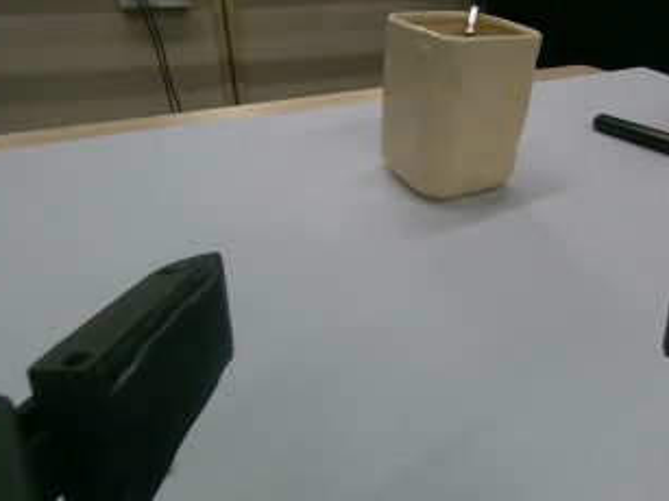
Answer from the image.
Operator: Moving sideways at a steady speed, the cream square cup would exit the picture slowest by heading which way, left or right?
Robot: left
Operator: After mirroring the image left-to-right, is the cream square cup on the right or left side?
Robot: left
